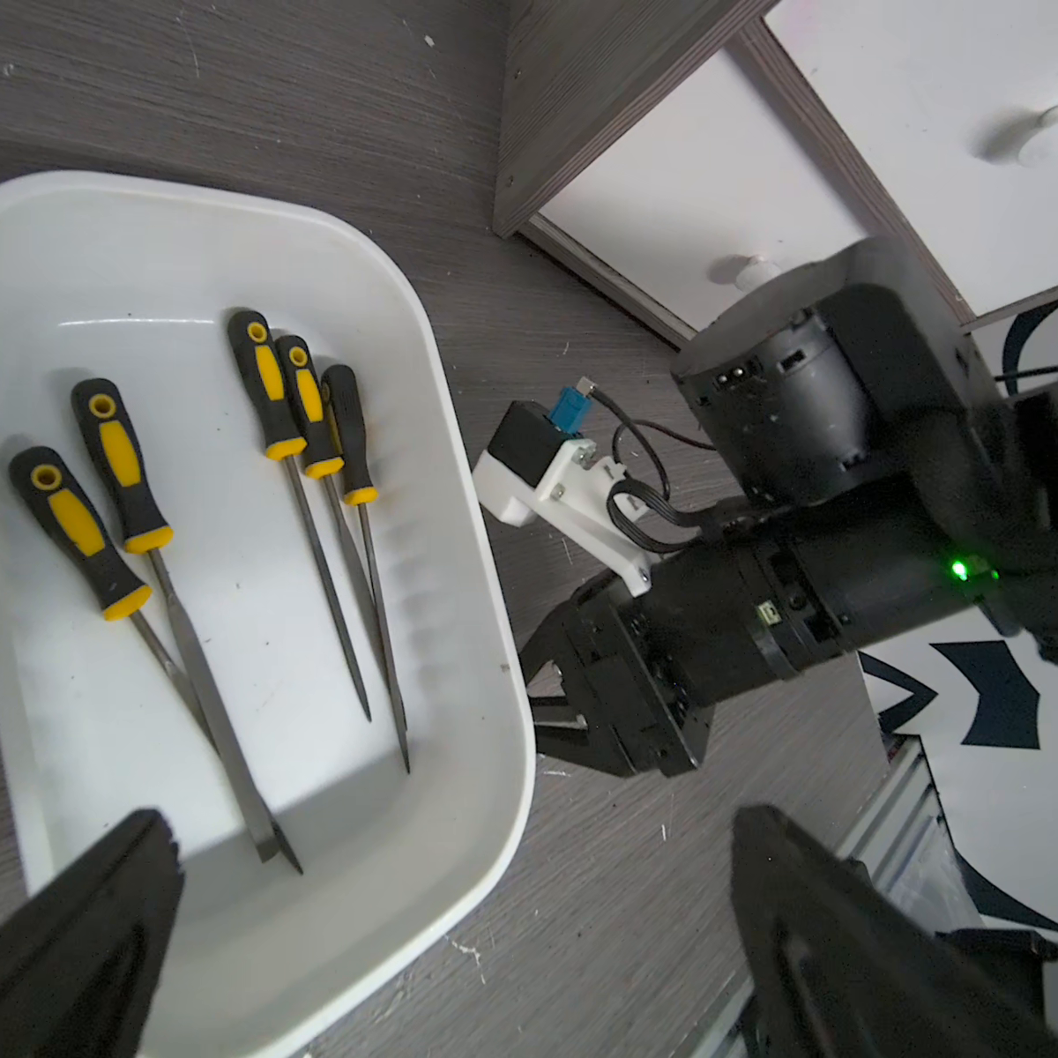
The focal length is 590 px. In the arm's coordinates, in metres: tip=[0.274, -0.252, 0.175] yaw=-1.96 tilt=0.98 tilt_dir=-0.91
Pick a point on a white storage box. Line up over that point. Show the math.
White storage box: pixel (88, 273)
Spot straight below the gripper: (186, 782)
Offset right in the image ≈ -0.063 m
Offset up in the image ≈ 0.158 m
Image right, in the arm's axes = (cos(yaw), sin(yaw)) = (cos(-1.96), sin(-1.96)) = (-0.379, -0.925)
Image up, in the arm's axes = (-sin(yaw), cos(yaw)) = (0.925, -0.379)
Move = offset right * image right + offset up * image up = -0.063 * (-0.379, -0.925) + 0.158 * (0.925, -0.379) = (0.170, -0.002) m
Target = tip + move = (0.274, -0.252) + (0.170, -0.002) = (0.444, -0.254) m
Distance to move = sqrt(0.170^2 + (-0.002)^2) = 0.170 m
Lined up to begin with (within 0.02 m)? 0.170 >= 0.02, so no
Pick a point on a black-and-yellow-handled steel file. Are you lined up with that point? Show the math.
Black-and-yellow-handled steel file: pixel (100, 413)
Spot straight below the gripper: (186, 782)
Offset right in the image ≈ -0.049 m
Offset up in the image ≈ 0.118 m
Image right, in the arm's axes = (cos(yaw), sin(yaw)) = (cos(-1.96), sin(-1.96)) = (-0.379, -0.925)
Image up, in the arm's axes = (-sin(yaw), cos(yaw)) = (0.925, -0.379)
Move = offset right * image right + offset up * image up = -0.049 * (-0.379, -0.925) + 0.118 * (0.925, -0.379) = (0.128, 0.001) m
Target = tip + move = (0.274, -0.252) + (0.128, 0.001) = (0.402, -0.251) m
Distance to move = sqrt(0.128^2 + 0.001^2) = 0.128 m
Lined up (within 0.02 m)? 0.128 >= 0.02, so no
